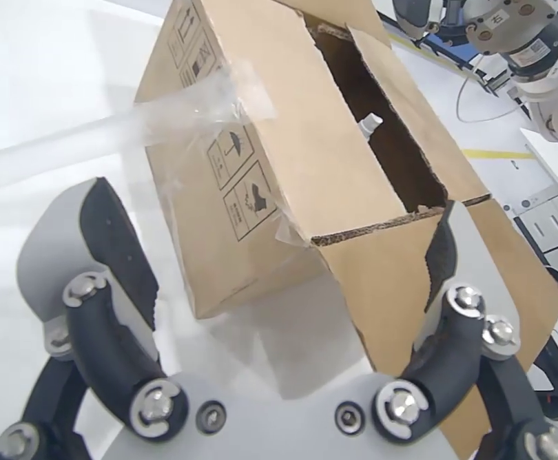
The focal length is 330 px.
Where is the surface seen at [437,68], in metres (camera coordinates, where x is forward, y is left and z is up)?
(3.776, -1.954, 1.974)

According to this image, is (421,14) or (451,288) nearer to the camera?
(451,288)

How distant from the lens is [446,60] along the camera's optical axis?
13.585ft

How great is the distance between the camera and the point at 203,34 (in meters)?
0.215

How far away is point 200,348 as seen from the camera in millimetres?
283

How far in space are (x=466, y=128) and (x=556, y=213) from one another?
4.062 feet

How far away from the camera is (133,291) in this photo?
0.306ft

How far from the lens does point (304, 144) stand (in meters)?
0.206

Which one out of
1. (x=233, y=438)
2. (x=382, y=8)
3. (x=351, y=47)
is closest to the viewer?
(x=233, y=438)

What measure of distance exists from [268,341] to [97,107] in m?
0.288

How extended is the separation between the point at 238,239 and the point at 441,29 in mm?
282

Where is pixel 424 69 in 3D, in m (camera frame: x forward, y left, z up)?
(3.463, -1.633, 1.799)

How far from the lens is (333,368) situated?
35.8 centimetres

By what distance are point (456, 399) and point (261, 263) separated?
0.143 meters

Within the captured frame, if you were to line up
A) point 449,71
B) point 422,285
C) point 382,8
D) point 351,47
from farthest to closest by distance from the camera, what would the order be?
point 449,71
point 382,8
point 351,47
point 422,285

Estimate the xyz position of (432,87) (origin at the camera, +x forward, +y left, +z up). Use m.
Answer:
(3.333, -1.647, 1.526)

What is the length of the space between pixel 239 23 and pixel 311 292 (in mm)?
277

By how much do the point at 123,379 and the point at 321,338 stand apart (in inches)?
12.45

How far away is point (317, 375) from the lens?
344 millimetres

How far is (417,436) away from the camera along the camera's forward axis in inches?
2.33

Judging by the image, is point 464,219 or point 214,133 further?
point 214,133

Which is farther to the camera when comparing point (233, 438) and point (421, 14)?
point (421, 14)

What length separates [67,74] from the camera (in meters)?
0.313
